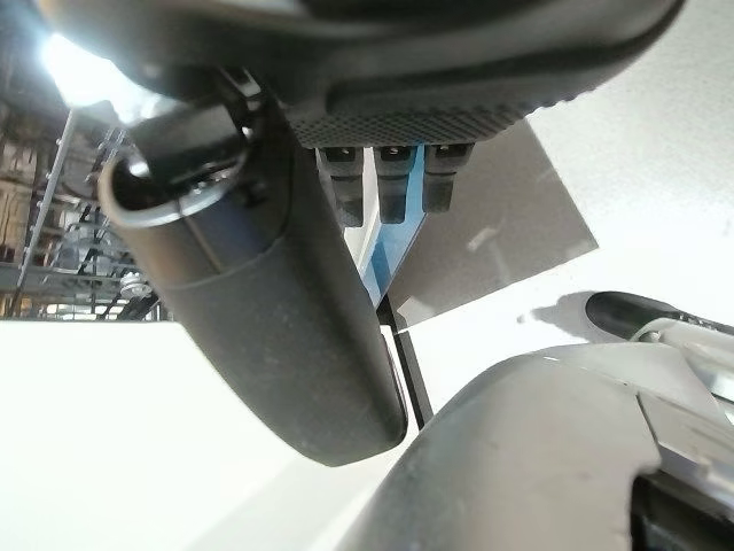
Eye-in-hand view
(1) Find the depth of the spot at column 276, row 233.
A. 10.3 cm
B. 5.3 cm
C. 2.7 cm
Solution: B. 5.3 cm
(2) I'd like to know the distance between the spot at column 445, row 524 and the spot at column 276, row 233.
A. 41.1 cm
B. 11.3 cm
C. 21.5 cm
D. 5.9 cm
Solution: D. 5.9 cm
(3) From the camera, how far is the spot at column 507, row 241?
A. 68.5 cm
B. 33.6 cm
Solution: A. 68.5 cm
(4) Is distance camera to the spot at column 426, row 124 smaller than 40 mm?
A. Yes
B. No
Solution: B. No
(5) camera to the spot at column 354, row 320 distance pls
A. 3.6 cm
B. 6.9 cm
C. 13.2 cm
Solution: B. 6.9 cm
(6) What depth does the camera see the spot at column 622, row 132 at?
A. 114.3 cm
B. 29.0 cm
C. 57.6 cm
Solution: C. 57.6 cm
